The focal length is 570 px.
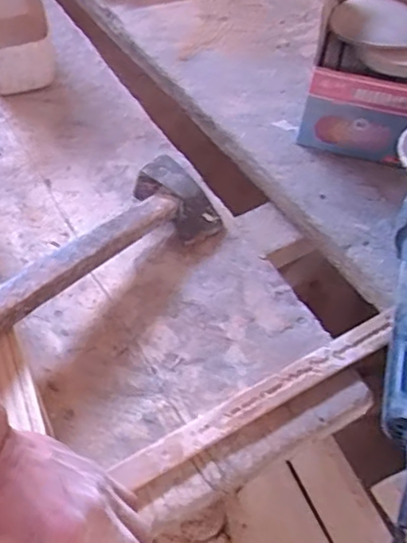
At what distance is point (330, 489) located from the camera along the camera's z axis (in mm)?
681

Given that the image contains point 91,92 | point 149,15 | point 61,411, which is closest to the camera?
point 61,411

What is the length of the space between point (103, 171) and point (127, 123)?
0.279 feet

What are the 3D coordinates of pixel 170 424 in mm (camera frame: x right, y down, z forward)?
(-28, 122, 469)

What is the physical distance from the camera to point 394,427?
44.4 centimetres

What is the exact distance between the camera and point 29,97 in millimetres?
697

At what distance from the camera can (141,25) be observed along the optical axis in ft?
2.71

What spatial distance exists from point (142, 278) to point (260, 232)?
0.16 metres

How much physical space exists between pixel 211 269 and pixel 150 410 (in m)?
0.16

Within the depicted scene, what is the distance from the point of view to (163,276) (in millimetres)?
556

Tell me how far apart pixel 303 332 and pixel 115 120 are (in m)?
0.34

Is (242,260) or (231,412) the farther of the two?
(242,260)

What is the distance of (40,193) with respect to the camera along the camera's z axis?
0.60 m

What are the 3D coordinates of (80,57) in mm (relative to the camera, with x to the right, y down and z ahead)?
(-175, -305, 782)

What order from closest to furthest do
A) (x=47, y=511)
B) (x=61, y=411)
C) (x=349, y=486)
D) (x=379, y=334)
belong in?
(x=47, y=511) → (x=61, y=411) → (x=379, y=334) → (x=349, y=486)

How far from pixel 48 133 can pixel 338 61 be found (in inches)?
13.26

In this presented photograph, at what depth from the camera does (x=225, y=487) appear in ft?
1.47

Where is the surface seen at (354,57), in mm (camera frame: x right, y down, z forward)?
(151, -217, 593)

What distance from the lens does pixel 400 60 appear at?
0.57 metres

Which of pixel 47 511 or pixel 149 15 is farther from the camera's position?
pixel 149 15

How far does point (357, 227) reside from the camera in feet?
2.00

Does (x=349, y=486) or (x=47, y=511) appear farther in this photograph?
(x=349, y=486)

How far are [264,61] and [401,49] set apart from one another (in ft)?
0.81
